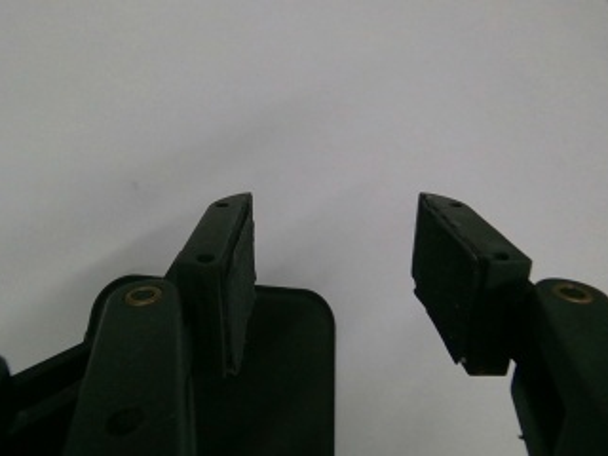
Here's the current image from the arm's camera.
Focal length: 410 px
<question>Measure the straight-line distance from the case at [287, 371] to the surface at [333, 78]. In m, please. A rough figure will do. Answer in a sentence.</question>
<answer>A straight line from the case at [287, 371] to the surface at [333, 78] would be 0.13 meters long.</answer>
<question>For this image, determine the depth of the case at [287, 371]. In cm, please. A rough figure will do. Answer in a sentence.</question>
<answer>From where the picture was taken, the case at [287, 371] is about 13 centimeters away.</answer>
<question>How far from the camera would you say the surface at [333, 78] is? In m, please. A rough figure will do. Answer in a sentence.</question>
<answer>The camera is separated from the surface at [333, 78] by 0.19 meters.</answer>
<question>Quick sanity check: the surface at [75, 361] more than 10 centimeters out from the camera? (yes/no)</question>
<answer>no</answer>
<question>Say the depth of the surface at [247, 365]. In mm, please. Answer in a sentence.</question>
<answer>Relative to the camera, the surface at [247, 365] sits at a depth of 128 millimeters.</answer>
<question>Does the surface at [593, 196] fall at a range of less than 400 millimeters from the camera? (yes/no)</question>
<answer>yes</answer>
